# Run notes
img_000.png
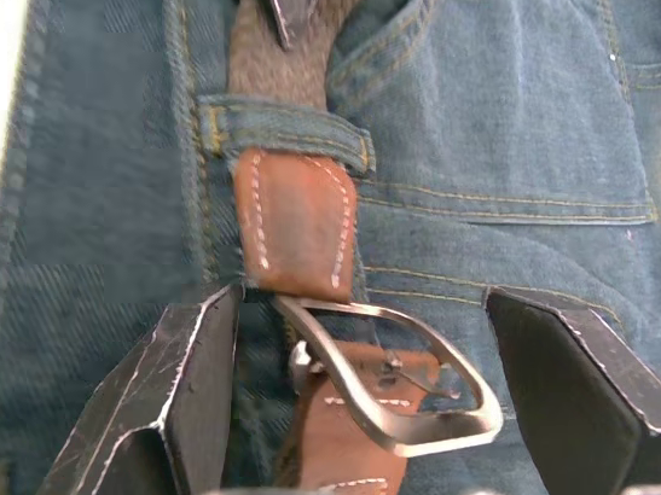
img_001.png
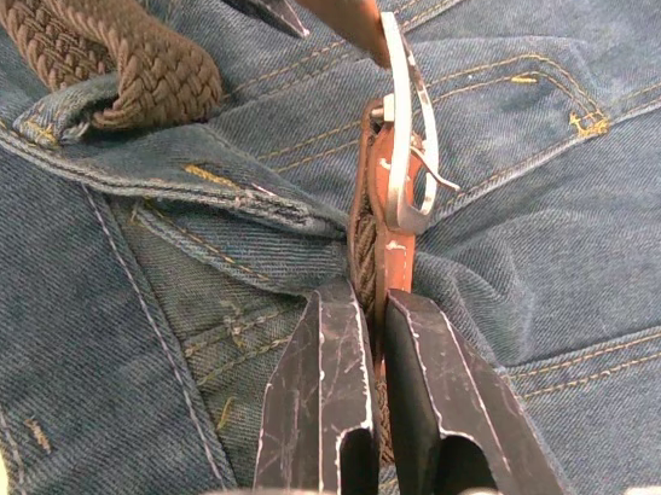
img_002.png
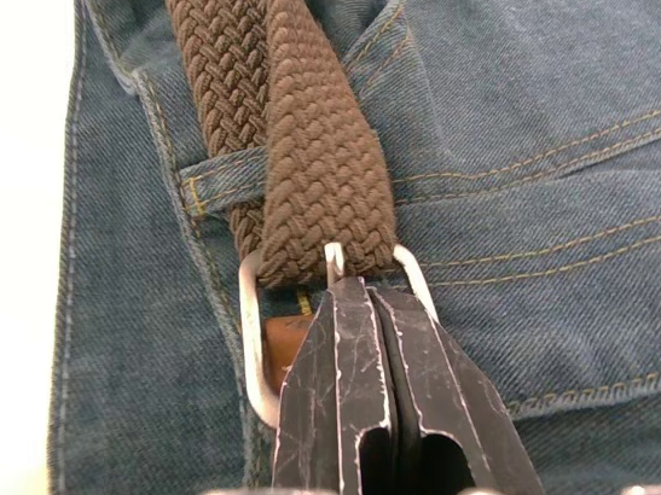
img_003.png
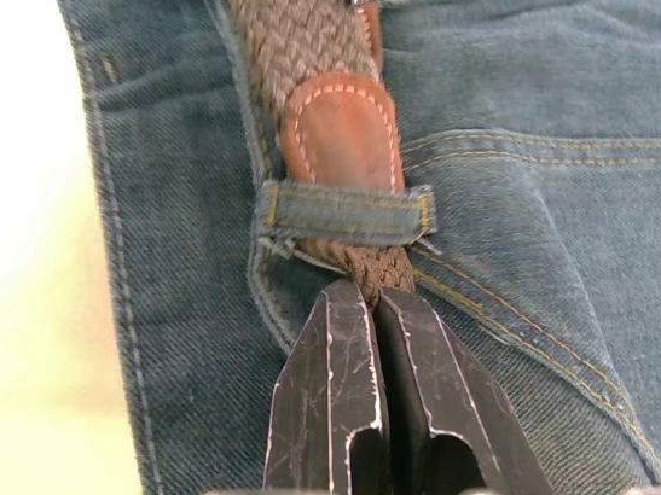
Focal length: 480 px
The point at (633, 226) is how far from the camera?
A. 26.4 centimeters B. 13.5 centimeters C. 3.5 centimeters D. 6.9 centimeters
B.
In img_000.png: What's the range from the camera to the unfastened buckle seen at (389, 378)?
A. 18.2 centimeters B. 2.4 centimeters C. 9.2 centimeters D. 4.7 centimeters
C.
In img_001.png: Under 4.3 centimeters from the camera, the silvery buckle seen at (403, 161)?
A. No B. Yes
A.
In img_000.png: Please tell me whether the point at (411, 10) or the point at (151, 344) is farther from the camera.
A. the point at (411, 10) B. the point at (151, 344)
A.
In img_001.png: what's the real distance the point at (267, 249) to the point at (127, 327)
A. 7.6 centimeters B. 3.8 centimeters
B.
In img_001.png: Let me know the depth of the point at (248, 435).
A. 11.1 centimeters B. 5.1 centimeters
A.
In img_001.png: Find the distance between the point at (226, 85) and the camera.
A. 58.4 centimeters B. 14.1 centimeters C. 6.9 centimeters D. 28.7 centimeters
B.
